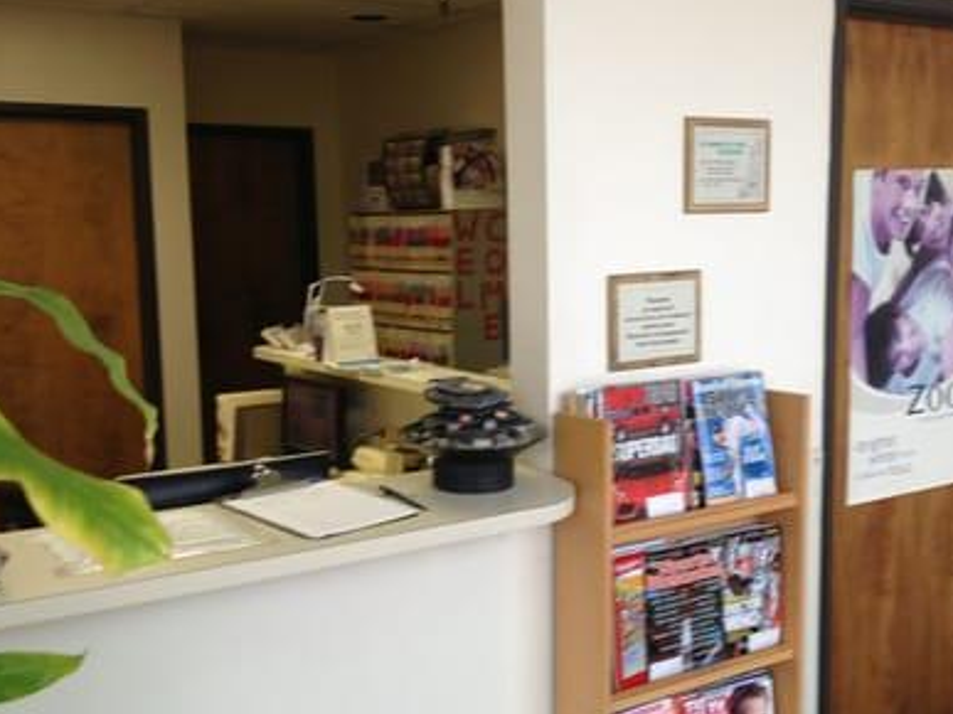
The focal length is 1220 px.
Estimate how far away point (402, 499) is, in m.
2.07
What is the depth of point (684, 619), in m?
2.30
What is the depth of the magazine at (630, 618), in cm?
222.7
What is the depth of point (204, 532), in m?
1.85
